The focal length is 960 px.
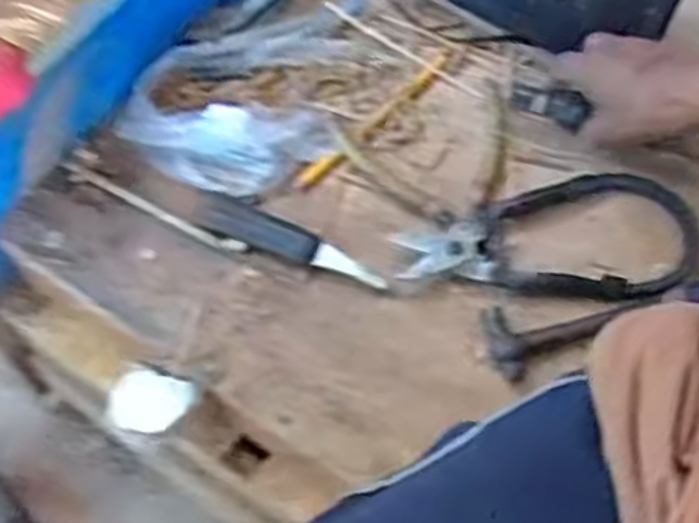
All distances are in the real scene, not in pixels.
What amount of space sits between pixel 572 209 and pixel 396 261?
13.7 cm

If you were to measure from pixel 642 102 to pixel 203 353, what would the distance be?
12.72 inches

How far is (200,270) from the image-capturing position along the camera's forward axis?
652 millimetres

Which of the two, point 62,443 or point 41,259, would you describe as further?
point 62,443

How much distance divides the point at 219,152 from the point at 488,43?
23.4 centimetres

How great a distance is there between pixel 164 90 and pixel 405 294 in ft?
0.748

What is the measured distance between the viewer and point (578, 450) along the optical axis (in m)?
0.514

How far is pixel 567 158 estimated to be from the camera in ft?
2.312

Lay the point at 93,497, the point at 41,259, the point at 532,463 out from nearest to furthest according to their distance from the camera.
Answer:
the point at 532,463 → the point at 41,259 → the point at 93,497

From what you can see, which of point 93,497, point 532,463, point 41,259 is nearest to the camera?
point 532,463

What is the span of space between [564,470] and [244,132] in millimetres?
322

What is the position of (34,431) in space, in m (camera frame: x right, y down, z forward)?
(-0.286, 0.155, 0.889)

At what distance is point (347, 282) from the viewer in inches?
25.59

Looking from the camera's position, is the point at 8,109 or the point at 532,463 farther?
the point at 8,109

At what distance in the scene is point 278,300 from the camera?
643 mm

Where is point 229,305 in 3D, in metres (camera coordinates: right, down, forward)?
(-0.079, 0.029, 0.640)

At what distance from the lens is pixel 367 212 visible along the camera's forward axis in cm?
67.5

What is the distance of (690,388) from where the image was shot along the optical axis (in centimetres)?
48.9

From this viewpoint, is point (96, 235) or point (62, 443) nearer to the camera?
point (96, 235)

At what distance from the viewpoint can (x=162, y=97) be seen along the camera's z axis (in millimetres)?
700

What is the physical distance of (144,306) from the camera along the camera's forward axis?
64.2 centimetres

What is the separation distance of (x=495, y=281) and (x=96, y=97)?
307 mm

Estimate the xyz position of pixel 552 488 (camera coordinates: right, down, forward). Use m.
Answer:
(0.110, 0.123, 0.506)
